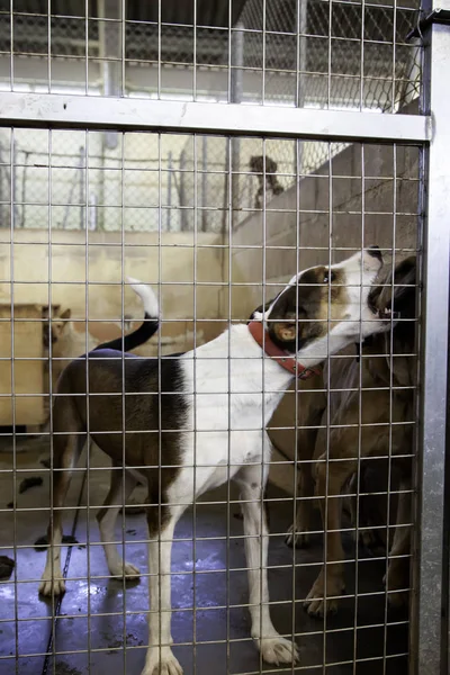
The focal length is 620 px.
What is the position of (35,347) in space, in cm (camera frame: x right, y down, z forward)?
(-181, 9, 587)

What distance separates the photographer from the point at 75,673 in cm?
214

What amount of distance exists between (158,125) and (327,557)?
183 centimetres

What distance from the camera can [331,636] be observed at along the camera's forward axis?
7.69ft

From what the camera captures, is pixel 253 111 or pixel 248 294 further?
pixel 248 294

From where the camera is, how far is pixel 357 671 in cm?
213

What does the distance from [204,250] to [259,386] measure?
5.38 meters

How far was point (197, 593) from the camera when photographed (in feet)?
8.96

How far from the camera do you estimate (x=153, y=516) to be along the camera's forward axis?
6.76ft

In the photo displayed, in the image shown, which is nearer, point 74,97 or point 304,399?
point 74,97

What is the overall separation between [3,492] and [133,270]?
3589 mm

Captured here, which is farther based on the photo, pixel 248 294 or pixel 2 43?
pixel 2 43

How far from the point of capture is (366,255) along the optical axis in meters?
2.19

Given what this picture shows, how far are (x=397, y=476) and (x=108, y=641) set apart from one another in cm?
160

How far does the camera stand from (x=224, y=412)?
7.03 ft

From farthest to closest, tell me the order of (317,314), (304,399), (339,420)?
(304,399)
(339,420)
(317,314)

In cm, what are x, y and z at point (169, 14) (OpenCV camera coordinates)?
(-77, -450, 855)

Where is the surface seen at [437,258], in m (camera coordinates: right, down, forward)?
(0.61, -0.23, 1.78)

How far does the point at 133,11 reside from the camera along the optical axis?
850 centimetres

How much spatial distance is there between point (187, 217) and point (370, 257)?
6.99 meters

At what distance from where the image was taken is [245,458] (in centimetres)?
221

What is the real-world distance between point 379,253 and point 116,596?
6.12 ft

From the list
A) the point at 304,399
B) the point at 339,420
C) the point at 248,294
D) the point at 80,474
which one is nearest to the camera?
the point at 339,420
